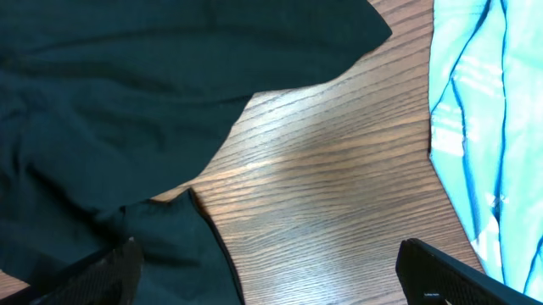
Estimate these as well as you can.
Where does the black cloth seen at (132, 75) sit laterally compared with the fingertips? -> Measured left/right from the fingertips, the black cloth sits 143 millimeters left.
In the gripper's frame of reference, is the black cloth up or down from the jaws' axis, and how much? -> The vertical component of the black cloth's offset from the gripper axis, in the wrist image, is 25 millimeters up.
How much does the wrist need to advance for the fingertips to be even with the black cloth? -> Projected onto the approach axis, the distance from the fingertips to the black cloth comes to 218 millimeters.
